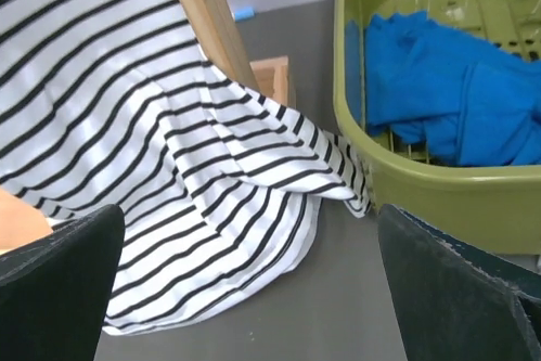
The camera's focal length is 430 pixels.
How far into the scene is the blue fabric near (484, 107), counting from the camera? 36 cm
Compute the lateral displacement of the blue fabric near (484, 107) from the center of the fingertips. 19 cm right
